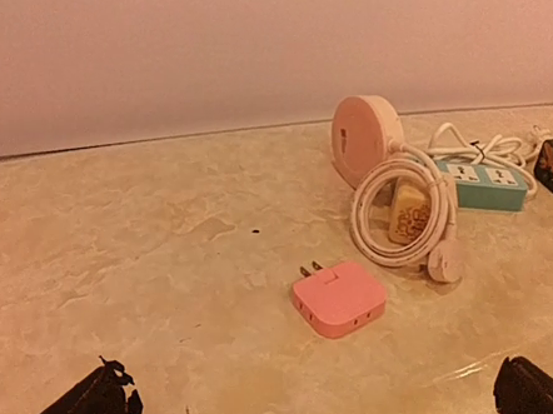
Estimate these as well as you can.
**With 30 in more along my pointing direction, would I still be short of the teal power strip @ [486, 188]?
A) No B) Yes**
A) No

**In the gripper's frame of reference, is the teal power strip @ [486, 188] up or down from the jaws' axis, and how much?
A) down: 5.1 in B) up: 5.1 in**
A) down: 5.1 in

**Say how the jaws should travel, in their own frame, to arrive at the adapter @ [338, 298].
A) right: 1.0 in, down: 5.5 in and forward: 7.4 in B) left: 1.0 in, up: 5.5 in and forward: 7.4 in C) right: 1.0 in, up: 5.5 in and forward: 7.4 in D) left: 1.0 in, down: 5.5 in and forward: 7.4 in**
A) right: 1.0 in, down: 5.5 in and forward: 7.4 in

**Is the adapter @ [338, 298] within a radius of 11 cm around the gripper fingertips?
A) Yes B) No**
B) No

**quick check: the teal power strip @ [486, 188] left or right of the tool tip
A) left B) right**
B) right

